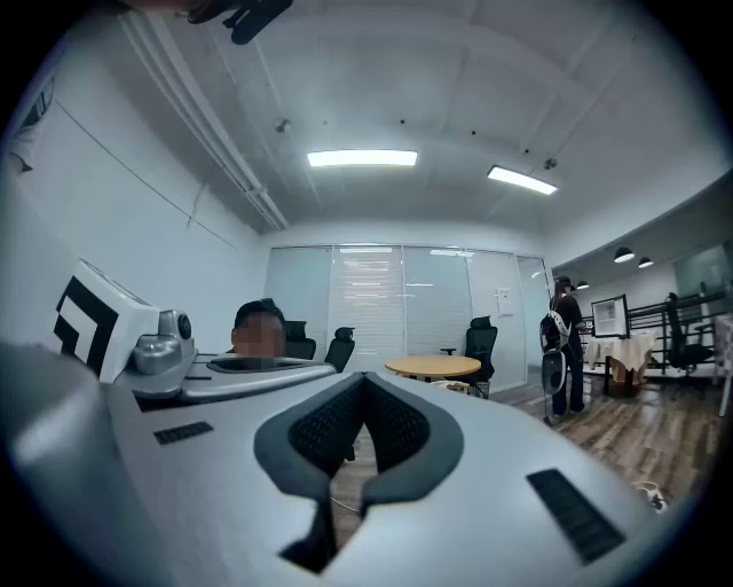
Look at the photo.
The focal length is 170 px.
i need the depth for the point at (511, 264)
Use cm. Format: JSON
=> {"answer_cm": 257.1}
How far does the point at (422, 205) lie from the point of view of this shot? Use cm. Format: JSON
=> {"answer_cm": 282.9}
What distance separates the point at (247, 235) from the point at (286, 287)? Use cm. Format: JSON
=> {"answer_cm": 107.5}
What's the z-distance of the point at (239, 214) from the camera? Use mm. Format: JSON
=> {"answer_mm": 2161}
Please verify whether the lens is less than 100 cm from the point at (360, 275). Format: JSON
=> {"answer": false}
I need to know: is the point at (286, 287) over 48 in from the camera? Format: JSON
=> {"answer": true}
